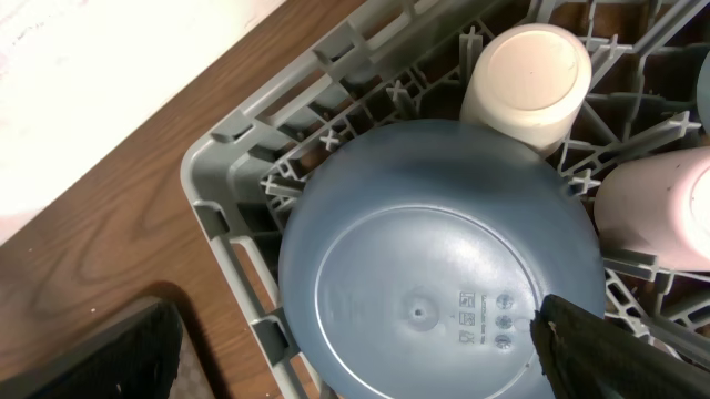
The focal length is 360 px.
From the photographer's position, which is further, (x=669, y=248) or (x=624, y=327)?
(x=624, y=327)

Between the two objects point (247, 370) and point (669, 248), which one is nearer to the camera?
point (669, 248)

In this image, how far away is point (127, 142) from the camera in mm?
419

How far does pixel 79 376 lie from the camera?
0.062 metres

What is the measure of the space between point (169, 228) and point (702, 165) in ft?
1.402

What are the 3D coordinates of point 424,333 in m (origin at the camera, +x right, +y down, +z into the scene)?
(0.037, 0.070, 0.186)

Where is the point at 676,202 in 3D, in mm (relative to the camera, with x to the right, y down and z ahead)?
(150, 2, 165)

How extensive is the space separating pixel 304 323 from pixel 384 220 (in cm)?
8.3

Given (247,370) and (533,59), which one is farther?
(247,370)

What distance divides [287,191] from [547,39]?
210 millimetres

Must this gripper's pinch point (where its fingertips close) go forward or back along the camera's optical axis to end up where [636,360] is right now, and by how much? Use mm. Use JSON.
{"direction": "back", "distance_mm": 32}

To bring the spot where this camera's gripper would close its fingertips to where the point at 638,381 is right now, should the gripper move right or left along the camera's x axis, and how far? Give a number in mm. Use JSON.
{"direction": "right", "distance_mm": 50}

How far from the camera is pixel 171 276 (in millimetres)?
385

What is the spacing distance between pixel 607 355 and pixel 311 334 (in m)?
0.168

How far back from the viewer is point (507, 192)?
0.169 m

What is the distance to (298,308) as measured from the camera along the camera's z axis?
0.213 m

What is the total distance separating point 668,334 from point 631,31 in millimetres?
208

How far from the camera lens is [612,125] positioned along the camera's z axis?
0.253 meters

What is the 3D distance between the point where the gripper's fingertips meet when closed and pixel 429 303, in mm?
98

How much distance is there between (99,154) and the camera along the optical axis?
16.58 inches

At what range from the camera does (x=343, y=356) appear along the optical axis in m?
0.205

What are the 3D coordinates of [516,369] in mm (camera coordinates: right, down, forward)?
(81, 85, 176)

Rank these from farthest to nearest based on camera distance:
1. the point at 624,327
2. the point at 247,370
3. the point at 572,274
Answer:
the point at 247,370
the point at 624,327
the point at 572,274

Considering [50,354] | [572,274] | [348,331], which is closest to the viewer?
[572,274]

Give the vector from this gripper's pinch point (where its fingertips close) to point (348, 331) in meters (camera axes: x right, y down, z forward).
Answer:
(-0.001, 0.040, 0.106)

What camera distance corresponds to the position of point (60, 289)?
436 mm

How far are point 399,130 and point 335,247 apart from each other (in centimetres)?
7.4
